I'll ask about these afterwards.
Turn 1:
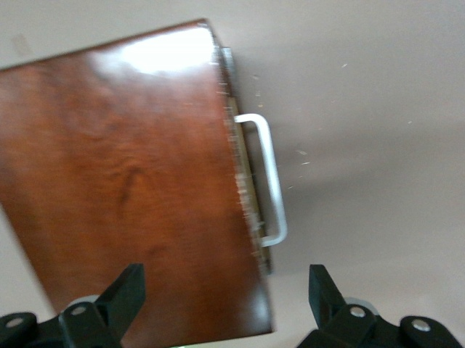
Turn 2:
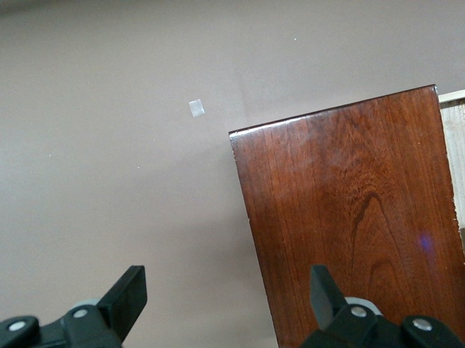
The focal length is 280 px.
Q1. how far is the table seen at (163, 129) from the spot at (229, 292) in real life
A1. 14.1 inches.

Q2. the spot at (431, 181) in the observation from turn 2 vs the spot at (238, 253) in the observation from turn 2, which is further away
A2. The spot at (238, 253) in the observation from turn 2.

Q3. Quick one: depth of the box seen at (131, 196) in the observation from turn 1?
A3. 11.3 inches.

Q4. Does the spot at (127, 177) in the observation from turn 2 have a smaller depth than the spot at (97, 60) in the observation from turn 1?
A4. No.

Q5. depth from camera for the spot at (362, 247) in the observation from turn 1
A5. 20.7 inches.

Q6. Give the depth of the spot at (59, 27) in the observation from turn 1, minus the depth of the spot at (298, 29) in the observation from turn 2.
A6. -3.8 inches.

